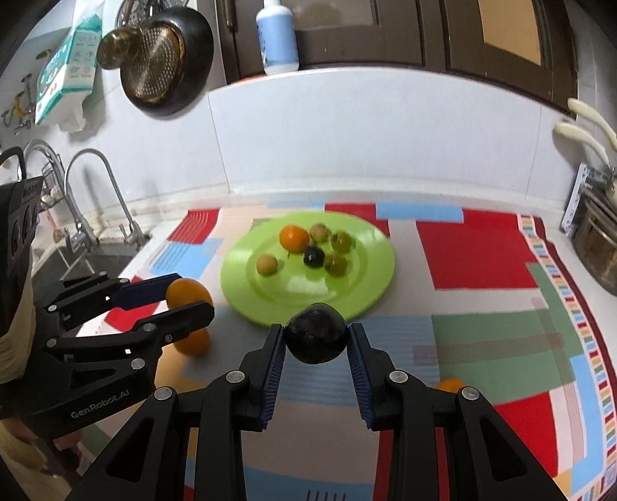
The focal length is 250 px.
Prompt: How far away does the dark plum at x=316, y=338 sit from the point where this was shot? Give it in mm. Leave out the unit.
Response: 101

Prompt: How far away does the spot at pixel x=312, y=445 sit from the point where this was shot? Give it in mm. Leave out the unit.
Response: 148

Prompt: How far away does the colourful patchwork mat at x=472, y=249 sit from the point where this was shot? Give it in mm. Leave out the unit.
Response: 306

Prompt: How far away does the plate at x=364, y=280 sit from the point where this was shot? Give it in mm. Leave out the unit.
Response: 271

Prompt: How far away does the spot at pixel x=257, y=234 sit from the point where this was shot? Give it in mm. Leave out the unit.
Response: 363

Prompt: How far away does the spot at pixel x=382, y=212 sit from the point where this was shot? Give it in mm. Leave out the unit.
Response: 388

